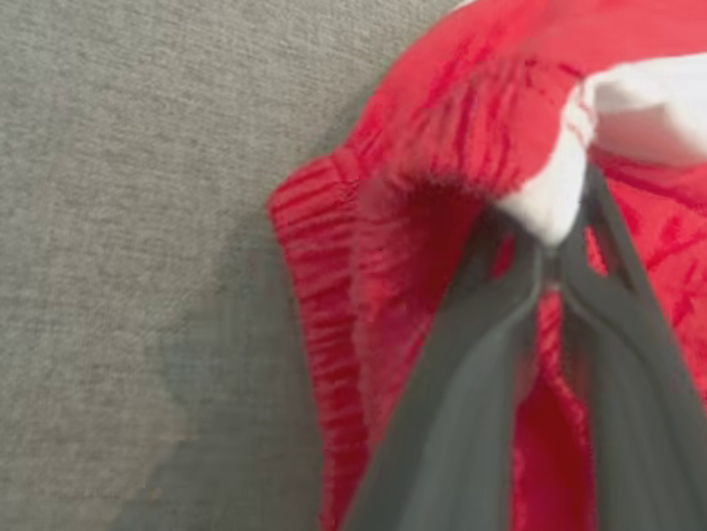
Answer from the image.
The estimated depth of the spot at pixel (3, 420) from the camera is 12 cm.
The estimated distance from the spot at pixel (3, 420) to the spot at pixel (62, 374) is 1 cm.
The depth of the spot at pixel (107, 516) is 12 cm.
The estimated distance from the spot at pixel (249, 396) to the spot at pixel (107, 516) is 3 cm.
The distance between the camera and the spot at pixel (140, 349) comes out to 13 cm.
